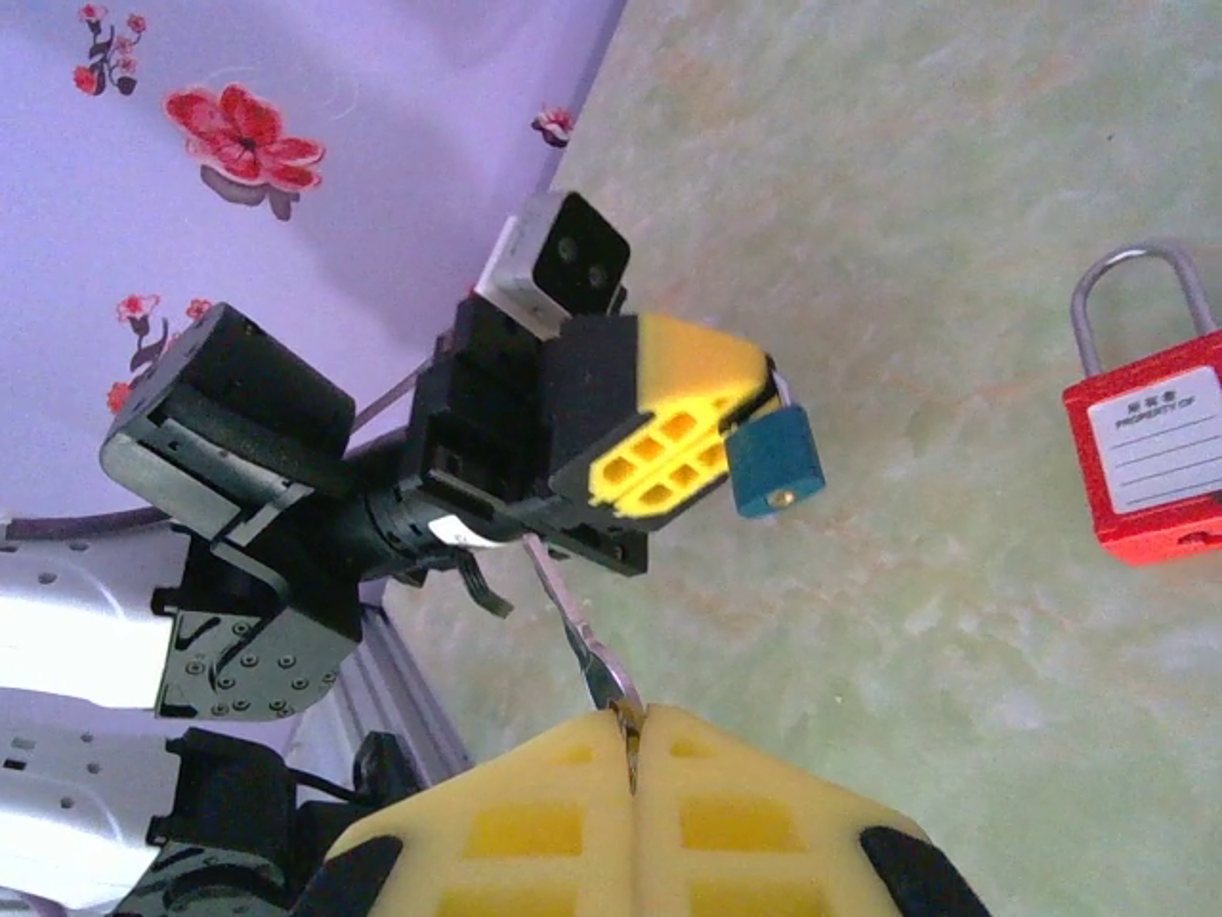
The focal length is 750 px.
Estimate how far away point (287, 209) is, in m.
0.622
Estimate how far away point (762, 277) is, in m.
0.353
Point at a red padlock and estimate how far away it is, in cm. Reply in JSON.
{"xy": [1142, 419], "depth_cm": 17.8}
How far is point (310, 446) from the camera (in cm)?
26.5
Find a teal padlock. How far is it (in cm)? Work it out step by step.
Location: (770, 449)
Opposite edges: (728, 456), (813, 432)
Span in the image = √((813 - 728)² + (456 - 432)²) = 88 px
Real span ≈ 2.4 cm
Distance = focal length · real span / span in the image = 750 · 2.4 / 88 = 20.5 cm
